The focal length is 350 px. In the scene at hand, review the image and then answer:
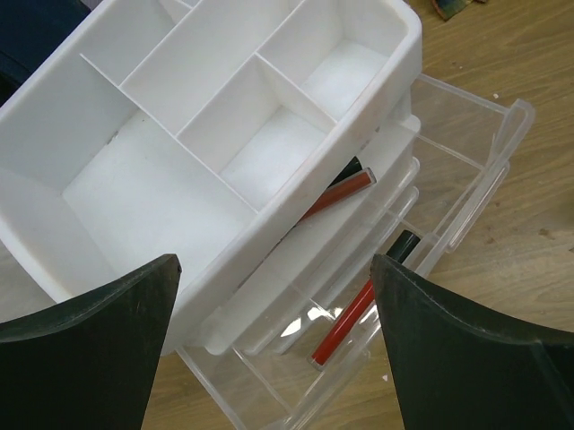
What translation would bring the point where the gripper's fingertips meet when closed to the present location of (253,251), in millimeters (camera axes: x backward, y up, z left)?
(-42, 1, 13)

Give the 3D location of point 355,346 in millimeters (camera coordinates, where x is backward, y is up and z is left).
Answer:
(-216, -79, -41)

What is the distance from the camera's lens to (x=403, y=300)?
11.1 cm

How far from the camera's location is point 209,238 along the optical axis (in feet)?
0.688

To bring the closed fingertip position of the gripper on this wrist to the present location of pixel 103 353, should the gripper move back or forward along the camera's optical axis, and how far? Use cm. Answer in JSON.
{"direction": "back", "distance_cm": 5.9}

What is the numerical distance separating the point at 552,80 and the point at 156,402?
1.869 ft

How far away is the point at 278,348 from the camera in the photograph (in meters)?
0.375

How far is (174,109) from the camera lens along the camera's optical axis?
0.742 feet

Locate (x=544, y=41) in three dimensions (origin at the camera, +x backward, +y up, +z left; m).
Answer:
(-0.396, 0.203, -0.291)

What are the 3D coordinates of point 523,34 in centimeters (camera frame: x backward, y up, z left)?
(-40.8, 21.7, -27.5)

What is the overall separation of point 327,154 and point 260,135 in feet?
0.197

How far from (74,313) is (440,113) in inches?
8.89

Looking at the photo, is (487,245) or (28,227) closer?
(28,227)

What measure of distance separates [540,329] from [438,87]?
17.2 centimetres

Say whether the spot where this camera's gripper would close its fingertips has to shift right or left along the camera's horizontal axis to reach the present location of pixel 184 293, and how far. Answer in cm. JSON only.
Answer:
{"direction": "left", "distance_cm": 4.7}

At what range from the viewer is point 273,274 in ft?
0.842

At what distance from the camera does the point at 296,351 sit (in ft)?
1.211

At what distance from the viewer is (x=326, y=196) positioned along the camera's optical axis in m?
0.246

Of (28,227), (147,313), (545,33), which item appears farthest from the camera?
(545,33)

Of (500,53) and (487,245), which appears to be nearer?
(487,245)

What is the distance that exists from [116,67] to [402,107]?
199 mm

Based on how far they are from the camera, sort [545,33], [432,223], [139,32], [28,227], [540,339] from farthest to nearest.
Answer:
1. [545,33]
2. [432,223]
3. [139,32]
4. [28,227]
5. [540,339]

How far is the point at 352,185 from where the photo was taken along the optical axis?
24.6 cm

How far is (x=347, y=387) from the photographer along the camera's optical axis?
1.122 ft

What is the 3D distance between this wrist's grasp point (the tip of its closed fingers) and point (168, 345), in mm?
85

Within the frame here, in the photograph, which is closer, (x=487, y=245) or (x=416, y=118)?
(x=416, y=118)

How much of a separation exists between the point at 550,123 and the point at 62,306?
1.473ft
